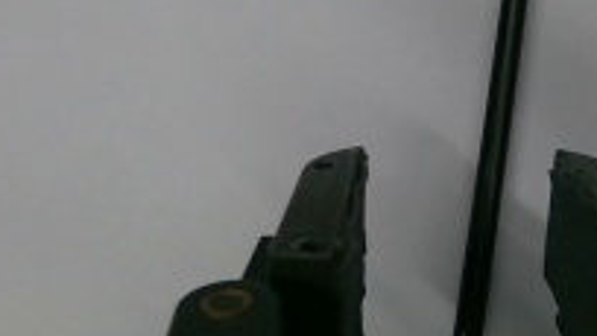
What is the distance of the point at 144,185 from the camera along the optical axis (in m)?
0.15

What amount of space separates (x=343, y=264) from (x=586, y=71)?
8.3cm

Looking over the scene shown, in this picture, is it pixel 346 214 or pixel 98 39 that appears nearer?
pixel 346 214

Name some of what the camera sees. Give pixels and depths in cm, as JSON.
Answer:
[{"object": "thin black brush", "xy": [490, 165], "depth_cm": 12.7}]

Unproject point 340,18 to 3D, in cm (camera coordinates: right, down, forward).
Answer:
(1.0, -3.4, 14.3)

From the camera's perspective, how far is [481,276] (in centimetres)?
12.3

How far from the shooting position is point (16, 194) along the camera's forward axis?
156 mm

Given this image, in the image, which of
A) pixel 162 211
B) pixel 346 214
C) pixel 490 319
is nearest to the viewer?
pixel 346 214

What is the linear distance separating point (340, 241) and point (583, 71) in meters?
0.08

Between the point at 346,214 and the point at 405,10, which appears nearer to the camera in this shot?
the point at 346,214

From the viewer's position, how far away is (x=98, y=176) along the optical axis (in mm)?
152

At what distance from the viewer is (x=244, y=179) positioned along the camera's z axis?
142mm

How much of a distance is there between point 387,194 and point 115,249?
6.1cm

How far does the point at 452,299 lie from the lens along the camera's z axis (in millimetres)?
125

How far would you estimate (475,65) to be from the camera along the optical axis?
0.435 ft

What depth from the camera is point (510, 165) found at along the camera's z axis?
0.13m

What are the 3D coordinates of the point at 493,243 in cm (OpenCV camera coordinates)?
(3.9, 1.5, 12.5)
